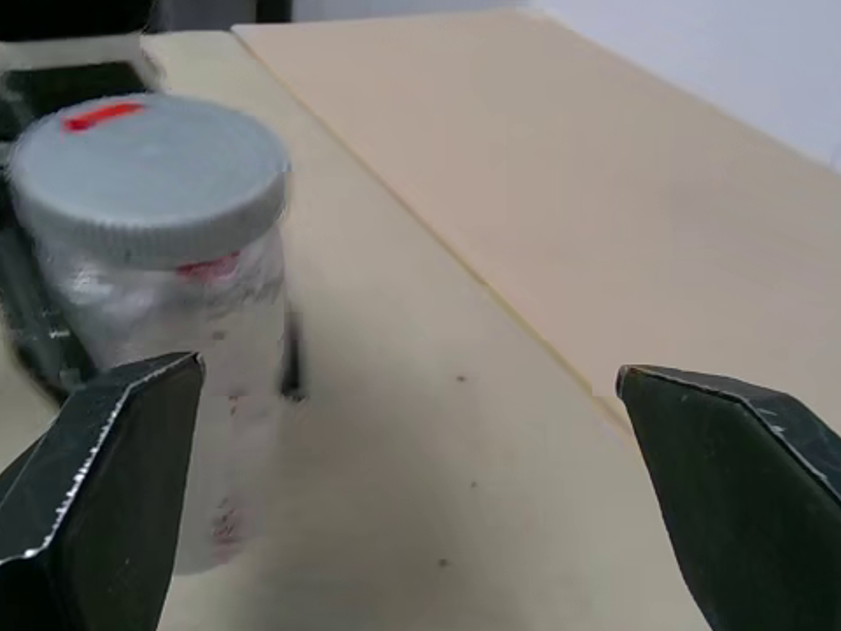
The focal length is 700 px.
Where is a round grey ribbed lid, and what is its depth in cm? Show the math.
Position in the image: (144, 179)
Edge pixels: (11, 182), (284, 182)
Size in pixels = 284 - 11 = 273 px
True size ≈ 5.0 cm
Distance from the camera = focal length × true size / size in pixels = 700 × 5.0 / 273 = 12.8 cm
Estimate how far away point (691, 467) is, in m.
0.084
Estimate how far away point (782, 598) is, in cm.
6.8
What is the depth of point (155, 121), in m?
0.138
